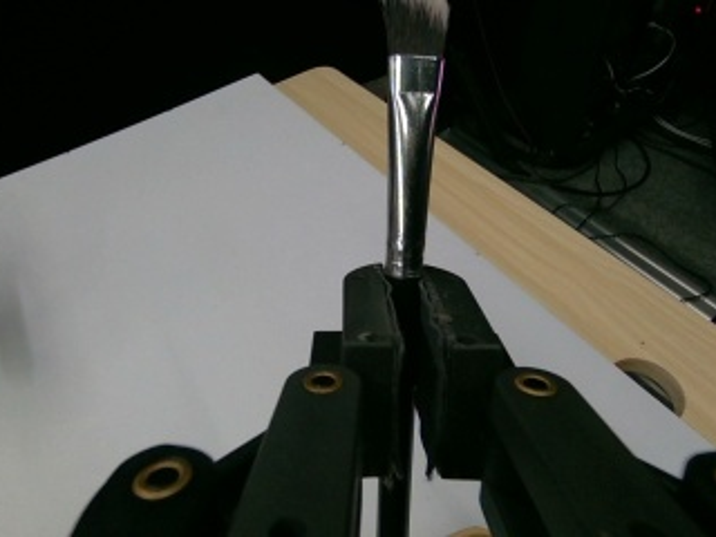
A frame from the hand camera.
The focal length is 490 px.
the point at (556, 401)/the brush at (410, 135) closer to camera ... The point at (556, 401).
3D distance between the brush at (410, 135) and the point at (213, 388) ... 11.6 inches.
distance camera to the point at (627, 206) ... 55.3 inches.
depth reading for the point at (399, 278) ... 3.9 inches.
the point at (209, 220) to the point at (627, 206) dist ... 52.2 inches.
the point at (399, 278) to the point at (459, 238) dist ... 12.7 inches.
